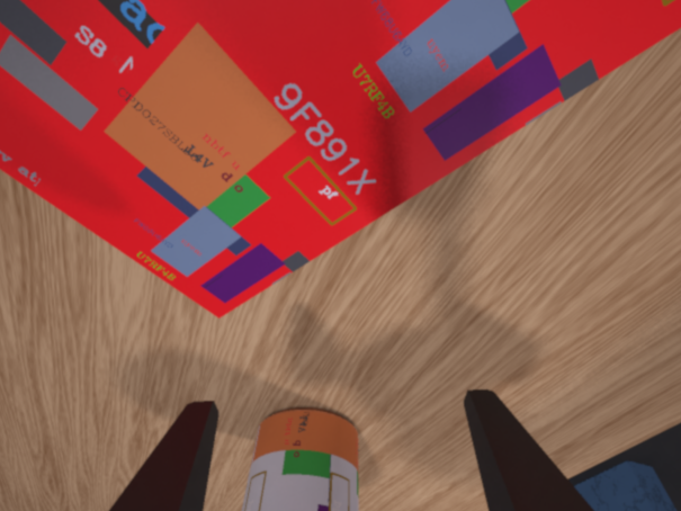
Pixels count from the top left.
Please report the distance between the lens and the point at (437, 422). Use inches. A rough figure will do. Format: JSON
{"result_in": 11}
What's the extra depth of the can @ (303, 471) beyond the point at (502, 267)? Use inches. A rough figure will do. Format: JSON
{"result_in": 2}
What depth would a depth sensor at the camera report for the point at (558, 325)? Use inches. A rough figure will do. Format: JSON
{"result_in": 8}
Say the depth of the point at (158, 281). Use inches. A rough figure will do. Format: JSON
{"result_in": 8}
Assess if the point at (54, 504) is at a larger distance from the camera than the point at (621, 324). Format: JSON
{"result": true}
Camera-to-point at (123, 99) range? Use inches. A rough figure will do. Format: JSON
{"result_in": 4}
